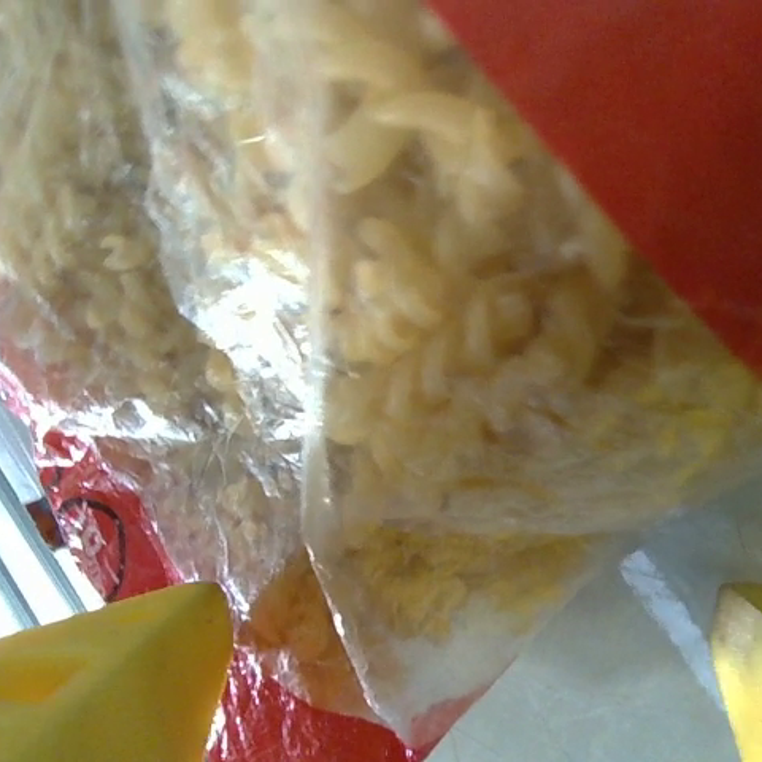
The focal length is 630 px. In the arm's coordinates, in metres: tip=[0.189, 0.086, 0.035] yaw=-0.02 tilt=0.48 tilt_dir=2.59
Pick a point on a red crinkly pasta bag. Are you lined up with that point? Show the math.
Red crinkly pasta bag: pixel (729, 191)
Going straight down, the gripper lands at: (470, 618)
Gap right in the picture ≈ 0.032 m
Gap up in the picture ≈ 0.058 m
Picture right, in the arm's axes = (cos(yaw), sin(yaw)) = (cos(-0.02), sin(-0.02)) = (1.000, -0.020)
Picture up, in the arm's axes = (-sin(yaw), cos(yaw)) = (0.020, 1.000)
Move = gap right · picture right + gap up · picture up = 0.032 · (1.000, -0.020) + 0.058 · (0.020, 1.000) = (0.033, 0.057) m
New position = tip + move = (0.189, 0.086) + (0.033, 0.057) = (0.222, 0.143) m
Length of the move = √(0.033² + 0.057²) = 0.066 m
Lined up (within 0.02 m)? 0.066 ≥ 0.02, so no
